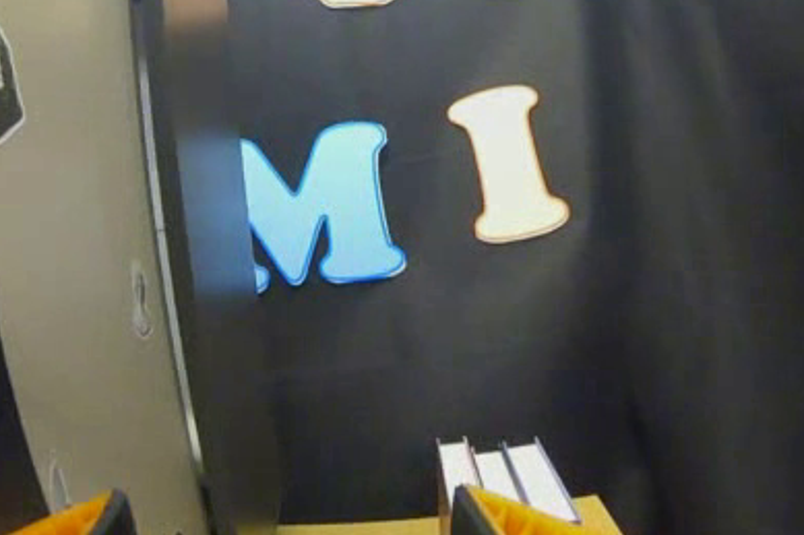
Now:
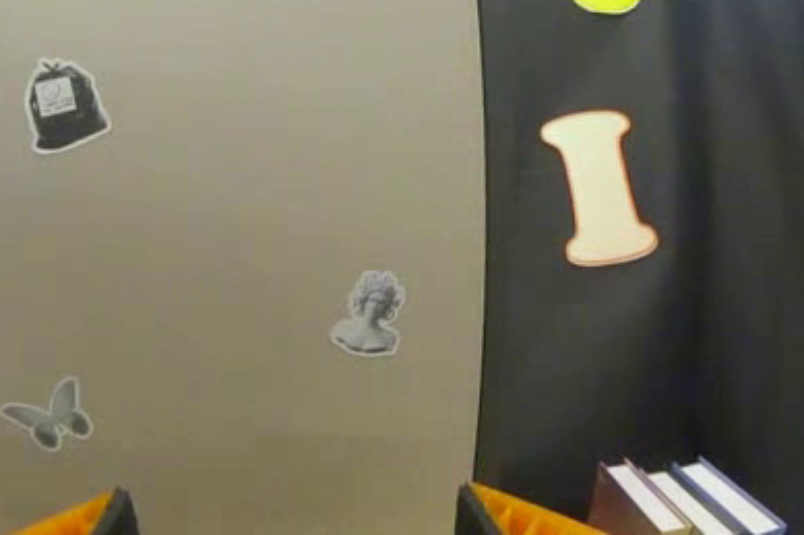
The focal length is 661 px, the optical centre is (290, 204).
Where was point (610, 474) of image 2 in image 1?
[443, 454]
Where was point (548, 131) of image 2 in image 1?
[455, 110]
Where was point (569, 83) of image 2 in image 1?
[476, 61]
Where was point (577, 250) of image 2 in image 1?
[485, 228]
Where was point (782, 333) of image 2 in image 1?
[710, 305]
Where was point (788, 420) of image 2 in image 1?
[723, 397]
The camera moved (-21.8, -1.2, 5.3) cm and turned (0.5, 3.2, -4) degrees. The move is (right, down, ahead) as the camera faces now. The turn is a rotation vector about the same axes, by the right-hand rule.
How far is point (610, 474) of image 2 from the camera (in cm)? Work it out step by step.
In image 1: (443, 454)
Lens distortion: too large to triangulate
Estimated depth ≈ 55.2 cm
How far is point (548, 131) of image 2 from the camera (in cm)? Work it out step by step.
In image 1: (455, 110)
Lens distortion: too large to triangulate
Estimated depth ≈ 106.7 cm
